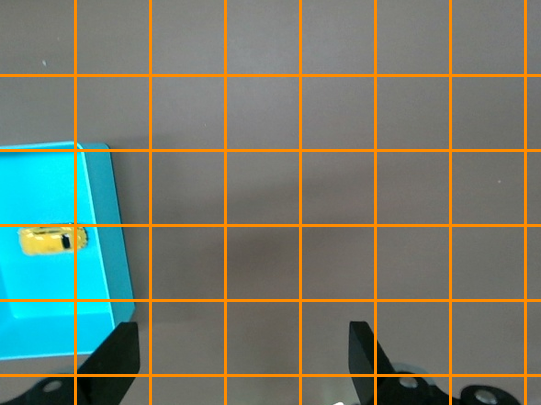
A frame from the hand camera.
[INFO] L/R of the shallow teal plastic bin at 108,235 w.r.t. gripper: left
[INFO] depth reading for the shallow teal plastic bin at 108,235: 48.5 cm
